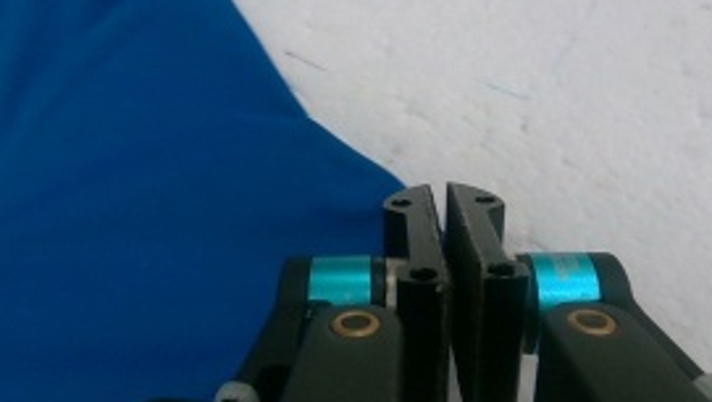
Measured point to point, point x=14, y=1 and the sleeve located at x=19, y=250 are 0.090m apart.
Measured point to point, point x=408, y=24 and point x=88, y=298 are 0.102m apart.
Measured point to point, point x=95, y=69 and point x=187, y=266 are 0.065m apart.
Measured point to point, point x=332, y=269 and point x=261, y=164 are 0.052m apart.
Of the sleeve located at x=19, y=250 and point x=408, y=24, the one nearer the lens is the sleeve located at x=19, y=250.
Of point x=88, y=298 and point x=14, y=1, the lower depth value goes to point x=88, y=298.
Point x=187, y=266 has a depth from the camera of 0.124m.
